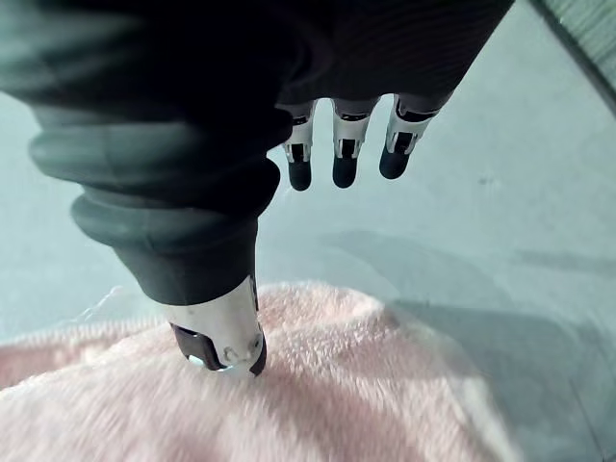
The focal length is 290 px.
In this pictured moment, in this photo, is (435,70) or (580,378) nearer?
(435,70)

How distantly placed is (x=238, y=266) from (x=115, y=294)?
15.5 cm

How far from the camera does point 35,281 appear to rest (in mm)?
176

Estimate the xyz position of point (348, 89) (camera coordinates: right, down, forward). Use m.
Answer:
(0.013, -0.042, 0.081)

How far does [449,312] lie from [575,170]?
418 millimetres

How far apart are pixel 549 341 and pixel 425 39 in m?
0.363

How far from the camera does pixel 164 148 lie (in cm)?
4.6

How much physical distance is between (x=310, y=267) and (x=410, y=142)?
12.9 cm

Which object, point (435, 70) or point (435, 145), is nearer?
point (435, 70)

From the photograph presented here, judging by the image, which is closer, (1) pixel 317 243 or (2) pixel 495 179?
(1) pixel 317 243

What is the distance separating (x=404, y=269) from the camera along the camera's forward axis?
27.9 centimetres

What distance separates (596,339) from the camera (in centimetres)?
32.4

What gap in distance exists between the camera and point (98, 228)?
0.185ft

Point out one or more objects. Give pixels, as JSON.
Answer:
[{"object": "towel", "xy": [318, 394]}]

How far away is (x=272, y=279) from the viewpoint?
225 mm

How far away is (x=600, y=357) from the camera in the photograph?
0.315 metres

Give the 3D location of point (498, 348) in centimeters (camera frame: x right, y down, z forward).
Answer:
(18.7, 10.1, 27.5)

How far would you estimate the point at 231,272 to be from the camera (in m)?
0.072
